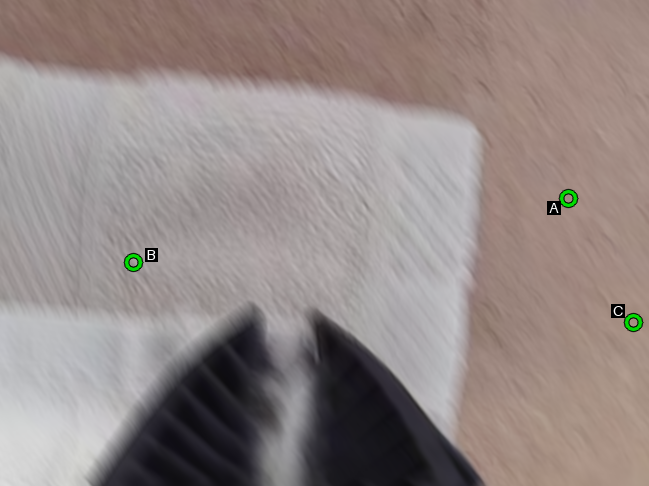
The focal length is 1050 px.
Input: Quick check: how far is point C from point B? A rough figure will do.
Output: 103 millimetres.
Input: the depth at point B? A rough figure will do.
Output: 194 millimetres.
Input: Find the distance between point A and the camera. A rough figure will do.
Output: 214 millimetres.
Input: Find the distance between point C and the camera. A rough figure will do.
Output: 213 millimetres.
